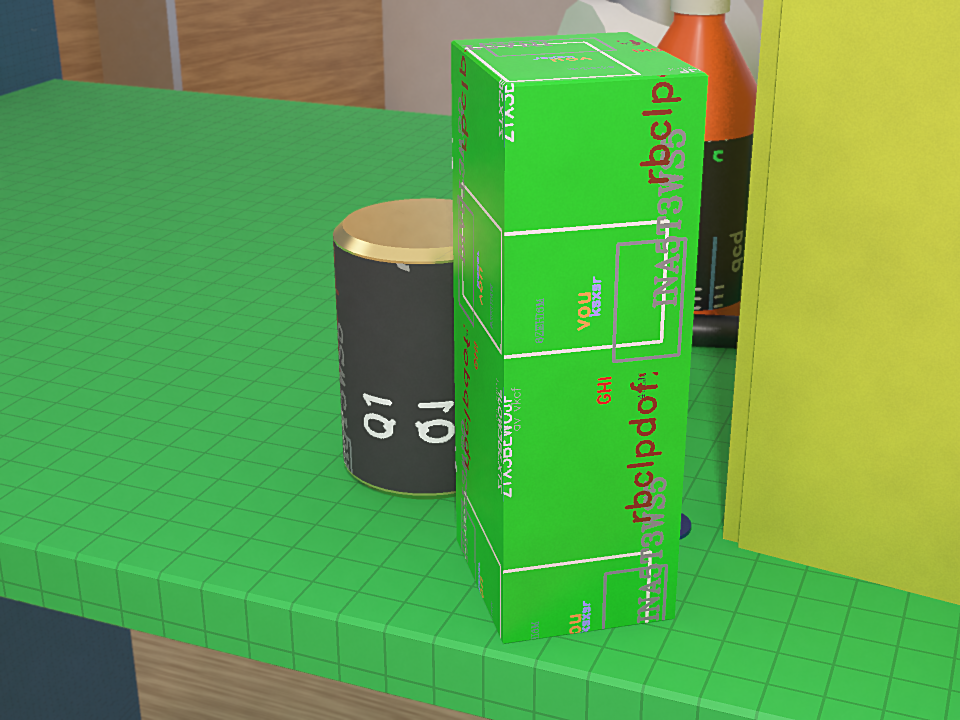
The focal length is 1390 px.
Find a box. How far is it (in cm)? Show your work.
Location: (573, 323)
Edge pixels: (578, 34), (585, 631)
Size in the image = √((585 - 578)² + (631 - 34)²) = 597 px
Physical size ≈ 20.6 cm
Depth = focal length · physical size / size in the image = 1390 · 20.6 / 597 = 48.0 cm
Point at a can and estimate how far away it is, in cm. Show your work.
Location: (397, 346)
Edge pixels: (392, 201), (396, 496)
Size in the image = √((396 - 392)² + (496 - 201)²) = 295 px
Physical size ≈ 12.3 cm
Depth = focal length · physical size / size in the image = 1390 · 12.3 / 295 = 58.0 cm
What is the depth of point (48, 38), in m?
1.325
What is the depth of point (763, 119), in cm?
48.1
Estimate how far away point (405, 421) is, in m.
0.561
